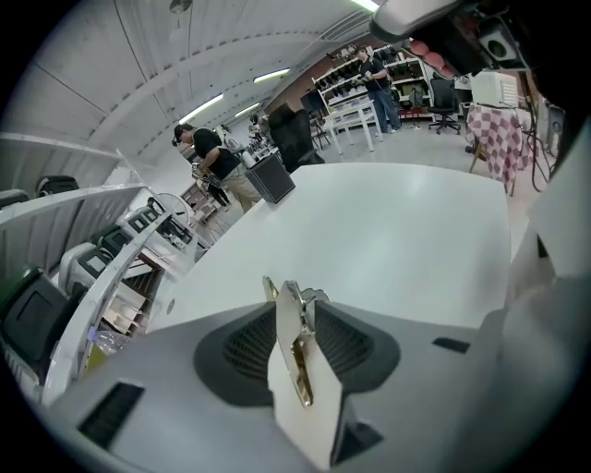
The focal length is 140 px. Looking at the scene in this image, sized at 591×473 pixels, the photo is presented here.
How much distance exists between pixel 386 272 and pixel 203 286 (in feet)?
1.27

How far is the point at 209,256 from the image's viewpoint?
1.343ft

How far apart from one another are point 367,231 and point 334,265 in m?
0.07

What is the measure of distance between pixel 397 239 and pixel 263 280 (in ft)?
0.67

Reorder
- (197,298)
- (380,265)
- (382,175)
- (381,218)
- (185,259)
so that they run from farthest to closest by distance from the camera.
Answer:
(185,259), (197,298), (382,175), (381,218), (380,265)

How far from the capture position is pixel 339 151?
8.048ft

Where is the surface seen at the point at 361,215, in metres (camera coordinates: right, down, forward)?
(0.106, -0.033, 0.212)

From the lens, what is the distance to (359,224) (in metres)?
0.20

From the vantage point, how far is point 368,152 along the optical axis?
2.02 m

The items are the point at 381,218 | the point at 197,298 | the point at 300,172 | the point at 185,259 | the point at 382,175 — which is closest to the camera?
the point at 381,218

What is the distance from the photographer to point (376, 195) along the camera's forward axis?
22.3 cm

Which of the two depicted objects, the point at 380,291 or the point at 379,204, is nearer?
the point at 380,291

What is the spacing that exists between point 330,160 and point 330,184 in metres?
2.64

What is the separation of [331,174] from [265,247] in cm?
26.0

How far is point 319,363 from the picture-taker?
109 mm

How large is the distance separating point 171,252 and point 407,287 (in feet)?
6.49

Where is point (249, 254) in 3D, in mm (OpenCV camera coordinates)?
(-101, 40, 295)

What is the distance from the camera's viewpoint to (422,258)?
0.12 m

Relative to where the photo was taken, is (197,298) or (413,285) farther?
(197,298)

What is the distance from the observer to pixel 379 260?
15.3 cm

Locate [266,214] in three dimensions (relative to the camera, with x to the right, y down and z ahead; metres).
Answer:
(-0.082, -0.059, 0.380)

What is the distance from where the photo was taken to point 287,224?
0.974ft

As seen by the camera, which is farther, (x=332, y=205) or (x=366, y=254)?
(x=332, y=205)
